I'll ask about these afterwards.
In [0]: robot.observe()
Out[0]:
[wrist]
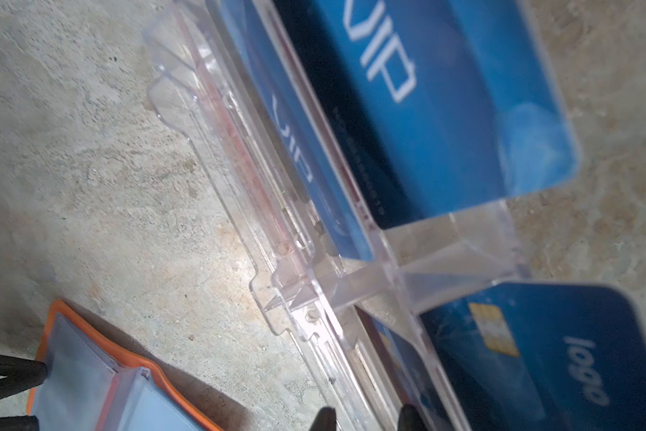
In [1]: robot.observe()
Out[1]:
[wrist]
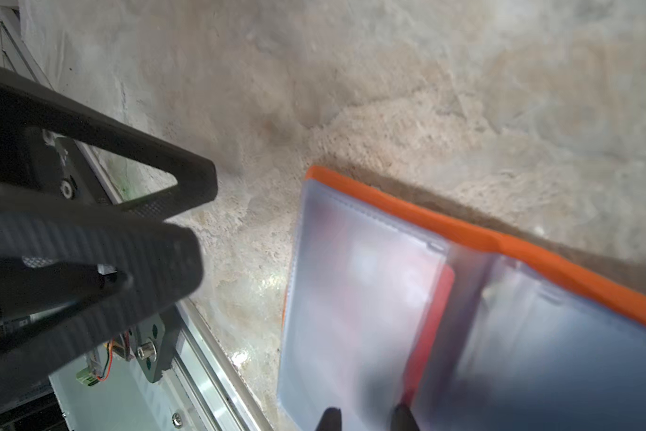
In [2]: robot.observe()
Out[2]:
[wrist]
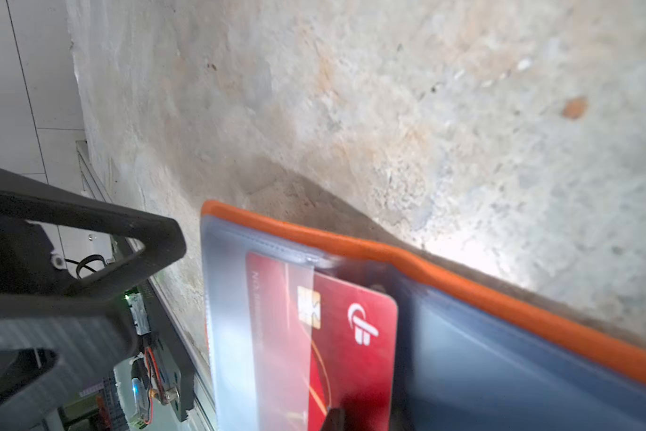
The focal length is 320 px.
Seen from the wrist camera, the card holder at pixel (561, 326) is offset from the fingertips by 0.041 meters to the right.
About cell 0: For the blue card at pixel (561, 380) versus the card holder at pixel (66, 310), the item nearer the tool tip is the blue card.
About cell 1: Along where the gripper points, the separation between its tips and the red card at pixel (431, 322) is 0.006 meters.
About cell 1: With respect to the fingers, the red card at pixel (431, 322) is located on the right.
